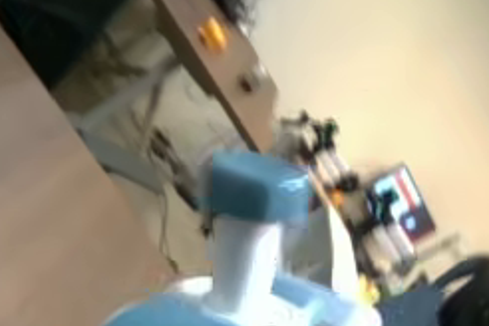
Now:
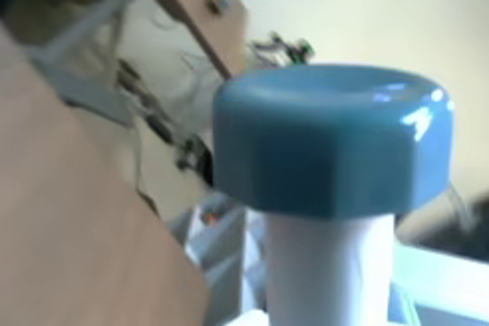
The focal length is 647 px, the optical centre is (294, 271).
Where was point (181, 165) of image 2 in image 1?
[205, 231]
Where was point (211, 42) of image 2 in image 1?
[241, 117]
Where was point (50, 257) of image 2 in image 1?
[83, 311]
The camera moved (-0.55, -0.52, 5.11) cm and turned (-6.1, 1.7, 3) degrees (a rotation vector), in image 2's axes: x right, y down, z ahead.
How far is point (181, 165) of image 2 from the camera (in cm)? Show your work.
In image 1: (205, 231)
Lens distortion: small
Without the rotation = (205, 231) rotated by (6.1, -1.7, -3) degrees = (180, 166)
Shift in x = 180 − 181 = -1 px, too small to triangulate
Depth by eye ≈ 281.4 cm
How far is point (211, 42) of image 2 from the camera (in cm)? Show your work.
In image 1: (241, 117)
Lens distortion: small
Without the rotation = (241, 117) rotated by (6.1, -1.7, -3) degrees = (209, 45)
Shift in y = 45 − 42 = 3 px, too small to triangulate
Depth by eye ≈ 207.0 cm
